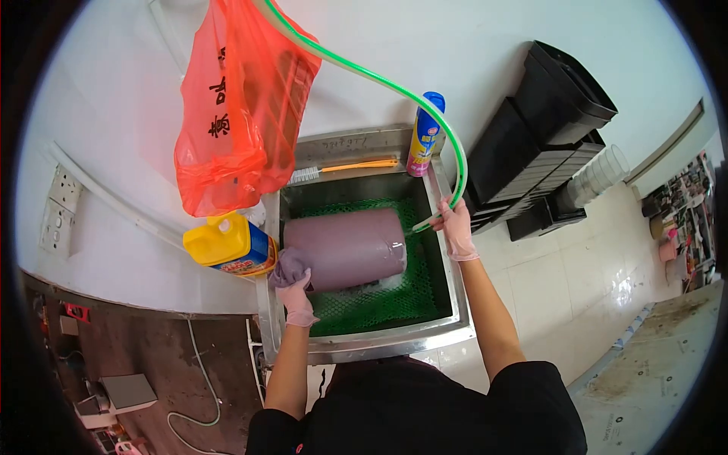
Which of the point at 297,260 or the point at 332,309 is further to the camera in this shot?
the point at 332,309

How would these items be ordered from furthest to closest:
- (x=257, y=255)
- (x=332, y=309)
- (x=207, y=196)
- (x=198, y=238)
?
(x=332, y=309)
(x=257, y=255)
(x=198, y=238)
(x=207, y=196)

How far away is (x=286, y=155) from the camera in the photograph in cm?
37.2

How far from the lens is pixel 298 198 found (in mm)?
750

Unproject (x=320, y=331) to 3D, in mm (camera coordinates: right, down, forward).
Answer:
(-176, 370, 697)

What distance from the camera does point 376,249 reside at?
1.804 ft

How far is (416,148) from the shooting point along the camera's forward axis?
59.5cm

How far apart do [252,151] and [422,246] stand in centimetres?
68.1

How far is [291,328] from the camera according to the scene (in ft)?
1.350

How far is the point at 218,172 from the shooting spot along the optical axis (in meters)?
0.197

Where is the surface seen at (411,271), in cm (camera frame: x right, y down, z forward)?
(13.3, 18.1, 80.3)

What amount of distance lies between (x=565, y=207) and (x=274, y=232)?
1.370 m

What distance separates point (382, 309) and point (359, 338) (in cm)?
17.6

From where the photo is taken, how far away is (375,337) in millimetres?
546

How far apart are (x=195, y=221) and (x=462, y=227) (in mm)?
598

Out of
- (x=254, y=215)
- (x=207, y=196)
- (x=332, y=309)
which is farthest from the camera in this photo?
(x=332, y=309)

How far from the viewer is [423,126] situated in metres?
0.522

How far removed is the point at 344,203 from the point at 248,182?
0.622 meters

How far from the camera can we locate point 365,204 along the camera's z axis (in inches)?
35.37

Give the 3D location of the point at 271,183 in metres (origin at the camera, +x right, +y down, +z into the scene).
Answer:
(-0.184, -0.065, 0.389)

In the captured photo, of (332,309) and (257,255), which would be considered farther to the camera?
(332,309)

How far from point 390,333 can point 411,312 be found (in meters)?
0.151
